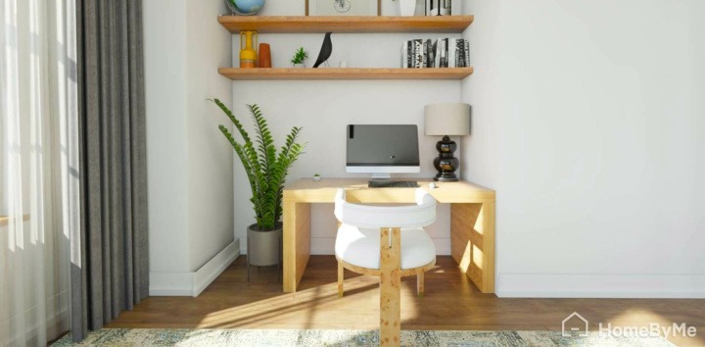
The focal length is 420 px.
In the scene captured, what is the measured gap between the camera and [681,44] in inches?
101

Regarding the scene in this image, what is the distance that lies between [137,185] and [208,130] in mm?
697

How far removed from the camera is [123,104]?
2.28 m

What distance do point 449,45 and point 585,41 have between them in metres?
0.94

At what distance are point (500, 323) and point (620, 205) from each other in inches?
44.2

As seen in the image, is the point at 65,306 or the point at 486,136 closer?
the point at 65,306

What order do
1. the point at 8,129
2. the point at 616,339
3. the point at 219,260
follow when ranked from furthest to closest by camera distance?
1. the point at 219,260
2. the point at 616,339
3. the point at 8,129

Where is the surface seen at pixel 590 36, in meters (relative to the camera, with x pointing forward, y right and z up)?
(2.54, 1.44, 0.83)

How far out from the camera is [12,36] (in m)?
1.69

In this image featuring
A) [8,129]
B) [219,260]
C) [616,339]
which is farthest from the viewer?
[219,260]

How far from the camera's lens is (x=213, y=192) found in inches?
121

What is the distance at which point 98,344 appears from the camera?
6.42ft

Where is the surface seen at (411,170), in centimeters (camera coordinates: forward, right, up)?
(317, 45, 3)

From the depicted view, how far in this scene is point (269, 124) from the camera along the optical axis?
138 inches

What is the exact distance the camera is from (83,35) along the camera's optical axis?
6.48ft

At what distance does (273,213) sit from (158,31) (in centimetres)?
137

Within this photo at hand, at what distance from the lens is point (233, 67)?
138 inches

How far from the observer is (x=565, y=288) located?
261 centimetres

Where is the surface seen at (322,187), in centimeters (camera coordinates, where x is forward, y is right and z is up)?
(282, -20, -10)

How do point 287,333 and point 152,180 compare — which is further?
point 152,180

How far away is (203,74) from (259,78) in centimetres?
63

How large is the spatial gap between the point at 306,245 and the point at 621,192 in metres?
2.19

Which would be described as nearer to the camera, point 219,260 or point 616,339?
point 616,339
